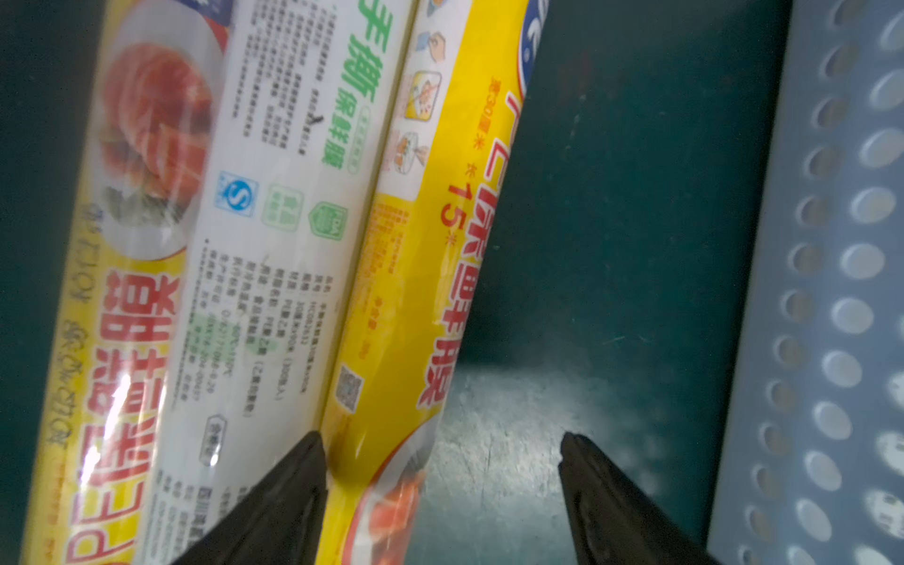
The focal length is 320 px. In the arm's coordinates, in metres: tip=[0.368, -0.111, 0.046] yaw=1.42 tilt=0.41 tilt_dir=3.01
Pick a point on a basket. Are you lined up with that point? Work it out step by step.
Basket: pixel (815, 311)
Going straight down, the gripper lands at: (449, 401)
Gap right in the picture ~ 0.115 m
Gap up in the picture ~ 0.039 m
Picture right, in the arm's axes = (cos(yaw), sin(yaw)) = (cos(1.42), sin(1.42)) = (0.150, 0.989)
Picture up, in the arm's axes = (-sin(yaw), cos(yaw)) = (-0.989, 0.150)
Move = gap right * picture right + gap up * picture up = 0.115 * (0.150, 0.989) + 0.039 * (-0.989, 0.150) = (-0.021, 0.120) m
New position = tip + move = (0.368, -0.111) + (-0.021, 0.120) = (0.347, 0.009) m
Length of the move = sqrt((-0.021)**2 + 0.120**2) = 0.122 m
Lined up (within 0.02 m)? 0.122 >= 0.02, so no
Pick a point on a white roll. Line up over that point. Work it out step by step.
White roll: pixel (274, 245)
Going straight down, the gripper lands at: (449, 401)
Gap right in the picture ~ -0.043 m
Gap up in the picture ~ 0.059 m
Picture right, in the arm's axes = (cos(yaw), sin(yaw)) = (cos(1.42), sin(1.42)) = (0.150, 0.989)
Picture up, in the arm's axes = (-sin(yaw), cos(yaw)) = (-0.989, 0.150)
Move = gap right * picture right + gap up * picture up = -0.043 * (0.150, 0.989) + 0.059 * (-0.989, 0.150) = (-0.065, -0.034) m
New position = tip + move = (0.368, -0.111) + (-0.065, -0.034) = (0.303, -0.145) m
Length of the move = sqrt((-0.065)**2 + (-0.034)**2) = 0.073 m
Lined up before the move (within 0.02 m)? 0.073 >= 0.02, so no
